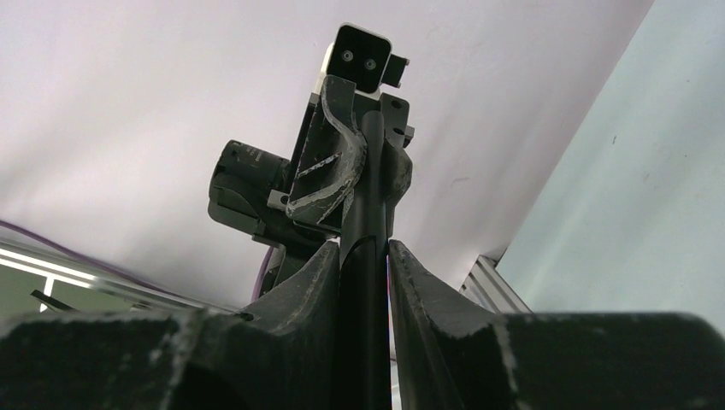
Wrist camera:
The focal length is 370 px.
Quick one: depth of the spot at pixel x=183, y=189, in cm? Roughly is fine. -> 65 cm
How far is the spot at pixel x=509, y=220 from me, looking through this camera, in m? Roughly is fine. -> 0.72 m
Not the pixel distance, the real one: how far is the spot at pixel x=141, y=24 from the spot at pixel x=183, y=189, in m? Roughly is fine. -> 0.27 m
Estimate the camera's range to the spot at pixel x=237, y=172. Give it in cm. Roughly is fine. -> 30 cm
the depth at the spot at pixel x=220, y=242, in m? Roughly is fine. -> 0.69 m
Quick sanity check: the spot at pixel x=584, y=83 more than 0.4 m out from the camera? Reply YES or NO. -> YES
